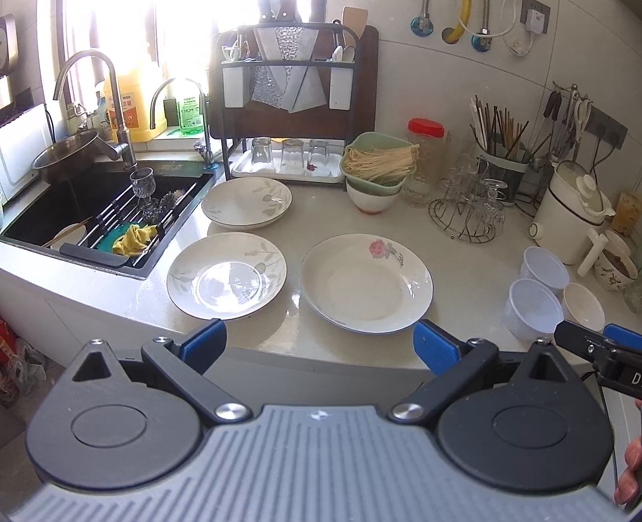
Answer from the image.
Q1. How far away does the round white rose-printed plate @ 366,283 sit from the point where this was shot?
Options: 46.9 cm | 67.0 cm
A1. 46.9 cm

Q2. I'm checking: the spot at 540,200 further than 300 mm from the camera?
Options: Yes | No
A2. Yes

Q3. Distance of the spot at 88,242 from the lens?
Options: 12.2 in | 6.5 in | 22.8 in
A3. 22.8 in

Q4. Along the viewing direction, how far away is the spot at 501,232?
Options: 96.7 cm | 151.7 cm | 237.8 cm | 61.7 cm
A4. 61.7 cm

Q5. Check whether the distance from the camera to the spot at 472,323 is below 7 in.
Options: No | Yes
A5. No

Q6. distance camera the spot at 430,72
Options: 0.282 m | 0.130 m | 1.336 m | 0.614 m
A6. 0.614 m

